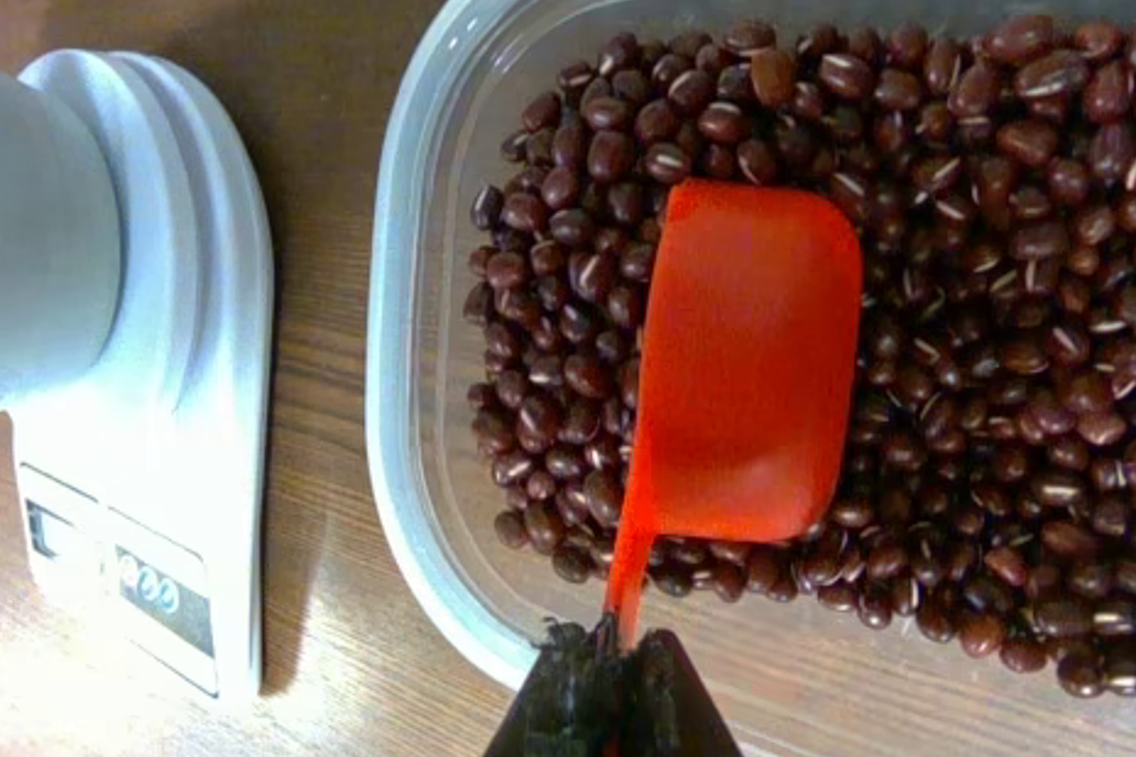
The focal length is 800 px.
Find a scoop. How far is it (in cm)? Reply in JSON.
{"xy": [757, 287], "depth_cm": 10.7}
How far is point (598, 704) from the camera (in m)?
0.073
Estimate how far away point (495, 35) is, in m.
0.121
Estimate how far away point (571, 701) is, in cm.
7.2
